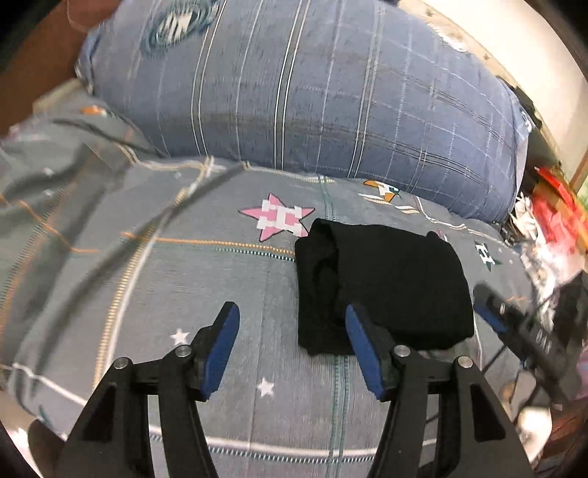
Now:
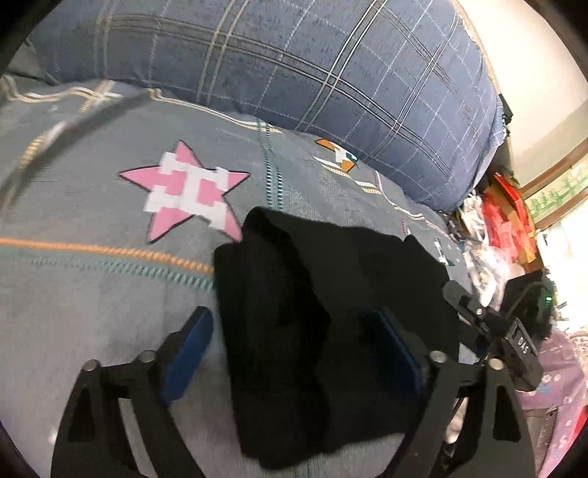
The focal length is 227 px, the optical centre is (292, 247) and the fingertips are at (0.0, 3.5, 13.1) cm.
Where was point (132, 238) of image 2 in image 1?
[250, 239]
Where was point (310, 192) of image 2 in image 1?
[354, 216]
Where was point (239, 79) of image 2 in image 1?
[299, 149]
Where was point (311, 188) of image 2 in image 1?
[355, 213]
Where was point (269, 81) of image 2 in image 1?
[319, 147]
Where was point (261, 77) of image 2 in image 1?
[313, 145]
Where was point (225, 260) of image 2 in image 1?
[299, 246]
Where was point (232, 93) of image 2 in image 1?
[297, 159]
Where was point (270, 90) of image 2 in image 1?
[321, 153]
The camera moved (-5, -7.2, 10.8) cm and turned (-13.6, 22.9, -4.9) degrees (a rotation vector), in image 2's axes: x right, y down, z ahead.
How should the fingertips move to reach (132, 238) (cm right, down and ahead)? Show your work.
Match in image 1: (250, 239)
Lens distortion: large, but it has little effect on this depth
With the camera's turn undone = (250, 239) rotated by (13.6, -22.9, 4.9) degrees = (141, 167)
Disparity in y = 167 - 238 = -71 px
Pixels from centre = 167 - 247 = -80 px
Depth = (focal length * move down - pixels from centre * move ahead) / disparity = (227 * (-7.2) - (-80) * 10.8) / (-71) = (-1634.4 - (-864)) / (-71) = -770.4 / (-71) = 10.9 cm
Right of the camera ~ -9.4 cm
Down from the camera ~ -0.5 cm
From the fingertips = (right, down, depth) - fingertips = (-9.4, -0.5, 10.9) - (0.0, 3.5, 13.1) = (-9.4, -4.0, -2.2) cm
Between the fingers? no
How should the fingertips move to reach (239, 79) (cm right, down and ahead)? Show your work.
Match in image 1: (299, 149)
Lens distortion: too large to triangulate
Depth ~ 22.1 cm
Right of the camera ~ -6.6 cm
Down from the camera ~ -21.0 cm
From the fingertips = (right, down, depth) - fingertips = (-6.6, -21.0, 22.1) - (0.0, 3.5, 13.1) = (-6.6, -24.5, 9.0) cm
Between the fingers? no
